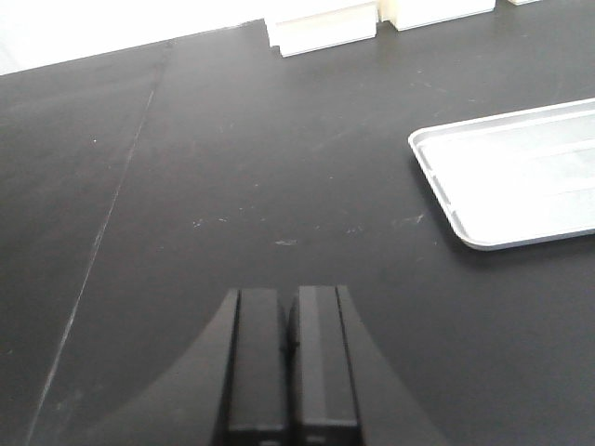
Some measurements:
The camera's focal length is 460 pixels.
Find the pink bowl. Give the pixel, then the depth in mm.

not in view

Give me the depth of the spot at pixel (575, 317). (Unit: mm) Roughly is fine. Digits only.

241

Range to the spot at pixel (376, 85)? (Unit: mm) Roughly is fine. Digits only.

499

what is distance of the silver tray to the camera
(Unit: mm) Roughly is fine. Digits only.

332

